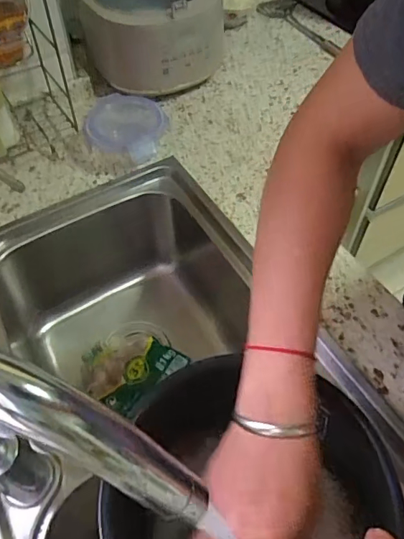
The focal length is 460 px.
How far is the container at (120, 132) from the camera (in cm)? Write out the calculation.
Edges: (83, 127), (168, 127)
Actual size ≈ 13.8 cm
Size in the image = 168 - 83 = 85 px
Distance from the camera = focal length × actual size / size in the image = 460 × 13.8 / 85 = 74.7 cm
